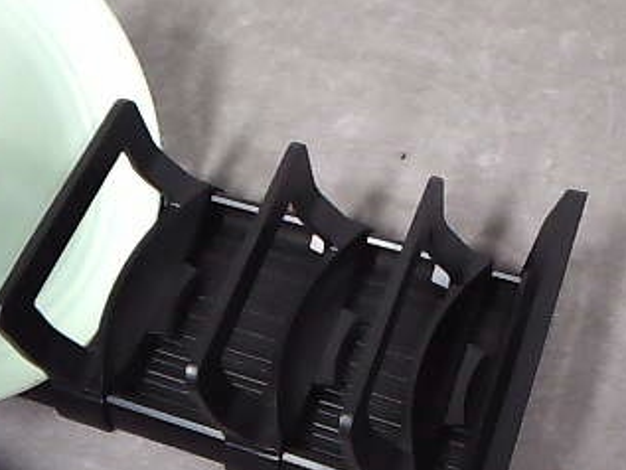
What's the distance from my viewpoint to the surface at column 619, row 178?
Looks like 41.1 centimetres.
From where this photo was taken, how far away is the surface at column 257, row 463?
Depth: 33.9 centimetres.
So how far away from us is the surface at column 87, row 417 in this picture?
Roughly 36.5 centimetres from the viewpoint.
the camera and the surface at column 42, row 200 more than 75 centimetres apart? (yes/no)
no
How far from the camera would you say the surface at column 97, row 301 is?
Depth: 36.7 centimetres.
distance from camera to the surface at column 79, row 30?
About 39.5 centimetres.
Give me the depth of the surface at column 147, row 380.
36.2 centimetres, roughly.
